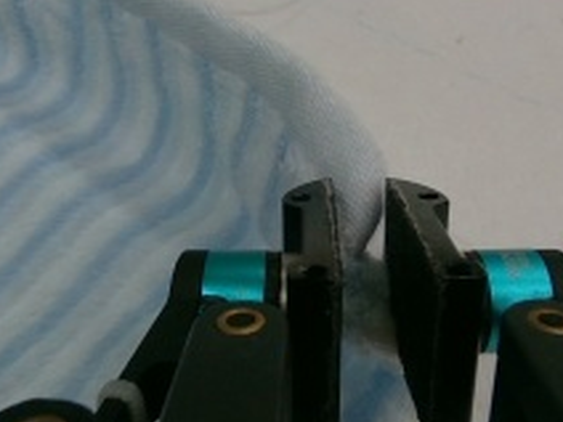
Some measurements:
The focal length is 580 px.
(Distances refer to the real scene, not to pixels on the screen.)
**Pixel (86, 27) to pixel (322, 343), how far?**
14.1 centimeters

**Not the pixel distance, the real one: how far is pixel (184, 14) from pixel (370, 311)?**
9.4 centimeters

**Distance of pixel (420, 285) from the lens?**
8.3 centimeters

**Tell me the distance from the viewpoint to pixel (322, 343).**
7.7 centimeters

